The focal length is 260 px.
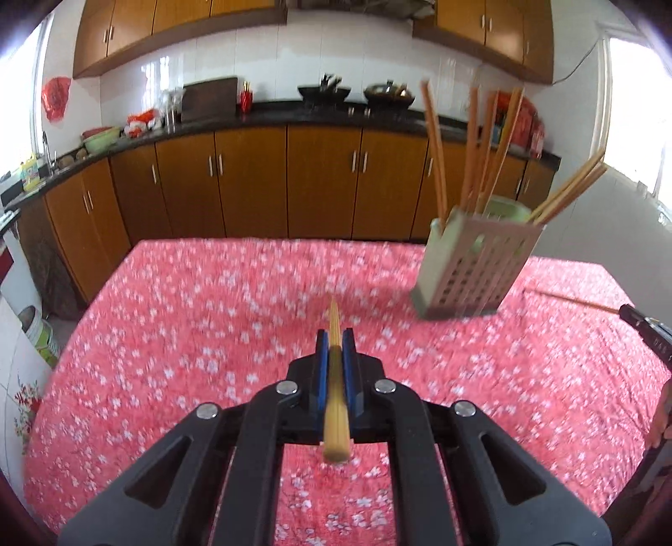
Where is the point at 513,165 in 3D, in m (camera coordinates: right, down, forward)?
(1.168, -0.716, 1.286)

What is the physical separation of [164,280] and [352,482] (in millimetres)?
338

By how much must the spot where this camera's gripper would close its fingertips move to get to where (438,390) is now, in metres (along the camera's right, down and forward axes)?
(0.101, 0.078, 0.089)

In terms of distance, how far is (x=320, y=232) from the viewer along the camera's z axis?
1.50 meters

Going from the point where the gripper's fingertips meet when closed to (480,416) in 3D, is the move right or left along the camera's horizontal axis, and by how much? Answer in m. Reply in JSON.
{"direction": "right", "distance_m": 0.040}

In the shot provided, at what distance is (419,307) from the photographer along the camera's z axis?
30.0 cm

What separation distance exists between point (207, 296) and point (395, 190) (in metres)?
1.29

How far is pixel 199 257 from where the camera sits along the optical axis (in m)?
0.36

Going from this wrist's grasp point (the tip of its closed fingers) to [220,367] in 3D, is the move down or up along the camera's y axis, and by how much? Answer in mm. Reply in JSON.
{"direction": "down", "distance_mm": 56}

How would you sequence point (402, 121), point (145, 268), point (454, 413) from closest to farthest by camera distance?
1. point (454, 413)
2. point (145, 268)
3. point (402, 121)

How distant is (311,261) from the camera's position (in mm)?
371

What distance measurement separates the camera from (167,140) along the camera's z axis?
3.353 feet

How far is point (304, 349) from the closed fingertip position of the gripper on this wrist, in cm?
13.2

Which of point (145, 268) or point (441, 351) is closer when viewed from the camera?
point (441, 351)

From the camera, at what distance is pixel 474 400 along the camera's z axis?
0.681ft

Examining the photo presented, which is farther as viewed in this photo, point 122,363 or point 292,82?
point 292,82

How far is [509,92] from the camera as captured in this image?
1395mm

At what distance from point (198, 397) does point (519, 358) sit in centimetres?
35.5

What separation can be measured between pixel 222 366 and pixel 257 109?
1753 millimetres

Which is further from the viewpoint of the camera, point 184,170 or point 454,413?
point 184,170

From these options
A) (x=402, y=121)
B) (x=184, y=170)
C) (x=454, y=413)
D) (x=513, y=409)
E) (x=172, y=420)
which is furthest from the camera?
(x=402, y=121)

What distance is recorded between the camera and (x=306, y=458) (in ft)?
0.54

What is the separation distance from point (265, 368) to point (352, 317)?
0.374 ft

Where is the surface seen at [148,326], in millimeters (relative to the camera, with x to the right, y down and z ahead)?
(-224, 63, 245)

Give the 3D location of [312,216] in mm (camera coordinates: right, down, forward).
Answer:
(-130, -327, 1432)

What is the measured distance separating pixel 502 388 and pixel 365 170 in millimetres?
1270

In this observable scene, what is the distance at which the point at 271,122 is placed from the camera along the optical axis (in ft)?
3.52
